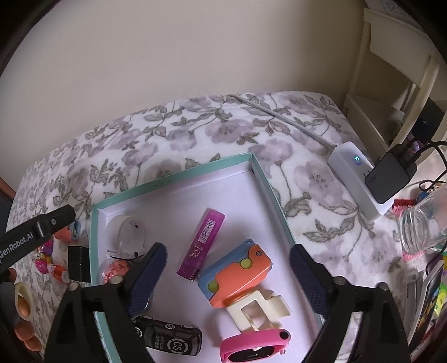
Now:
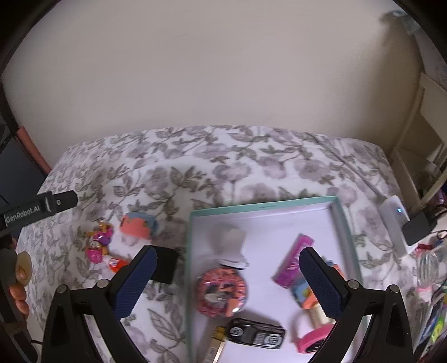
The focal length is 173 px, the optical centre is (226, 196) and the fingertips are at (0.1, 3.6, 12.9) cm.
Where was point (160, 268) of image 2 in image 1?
[73, 267]
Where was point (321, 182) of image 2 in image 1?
[240, 142]
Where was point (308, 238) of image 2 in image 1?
[217, 212]
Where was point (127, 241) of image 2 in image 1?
[62, 247]
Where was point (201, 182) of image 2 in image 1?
[111, 173]
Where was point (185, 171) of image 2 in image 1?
[101, 166]
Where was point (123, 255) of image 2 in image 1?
[60, 260]
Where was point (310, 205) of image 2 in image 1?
[218, 171]
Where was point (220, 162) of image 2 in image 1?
[130, 148]
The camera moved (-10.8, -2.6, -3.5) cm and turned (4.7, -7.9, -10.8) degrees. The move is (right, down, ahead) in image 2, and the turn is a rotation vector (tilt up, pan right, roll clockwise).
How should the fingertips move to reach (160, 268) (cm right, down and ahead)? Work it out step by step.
Same point in image 1: (73, 267)
Lens distortion: too large to triangulate
Depth by eye ≈ 20.8 cm
Right of the camera ≈ -9.0 cm
Down from the camera ≈ 9.8 cm
From the fingertips = (right, down, depth) - fingertips = (-9.0, 9.8, 20.8) - (0.1, 3.6, 12.9) = (-9.1, 6.2, 7.9) cm
Would the fingertips close on that exact spot? no
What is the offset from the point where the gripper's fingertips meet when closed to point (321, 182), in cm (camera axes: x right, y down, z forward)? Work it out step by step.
Same point in image 1: (240, 142)
Lens distortion: too large to triangulate
Depth by eye ≈ 28.4 cm
Right of the camera ≈ 17.5 cm
Down from the camera ≈ -2.6 cm
From the fingertips = (right, down, depth) - fingertips = (17.5, -2.6, 28.4) - (0.1, 3.6, 12.9) = (17.4, -6.2, 15.5) cm
Would the fingertips close on that exact spot? no
